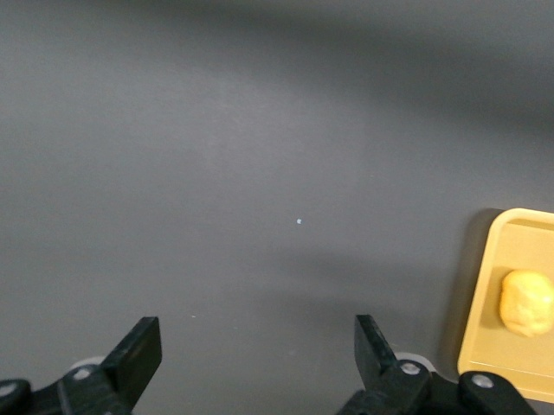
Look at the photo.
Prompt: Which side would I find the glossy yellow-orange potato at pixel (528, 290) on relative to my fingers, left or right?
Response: right

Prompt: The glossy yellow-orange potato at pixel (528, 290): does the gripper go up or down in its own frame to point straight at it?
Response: down

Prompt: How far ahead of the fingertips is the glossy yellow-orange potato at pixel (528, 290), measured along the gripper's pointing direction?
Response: approx. 27.1cm

